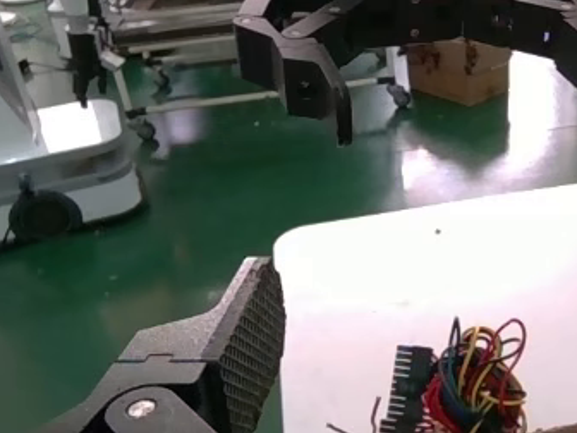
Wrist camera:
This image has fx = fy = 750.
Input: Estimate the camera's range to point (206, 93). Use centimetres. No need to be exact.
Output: 335
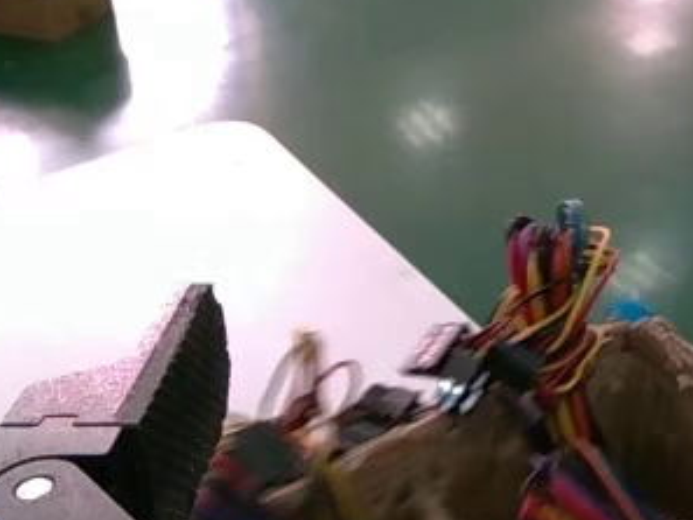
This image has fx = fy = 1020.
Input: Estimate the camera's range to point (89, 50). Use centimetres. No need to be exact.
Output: 276
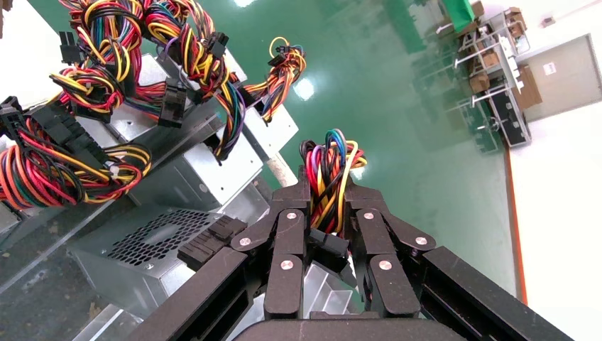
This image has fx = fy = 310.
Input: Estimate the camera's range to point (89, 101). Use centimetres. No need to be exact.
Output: 21
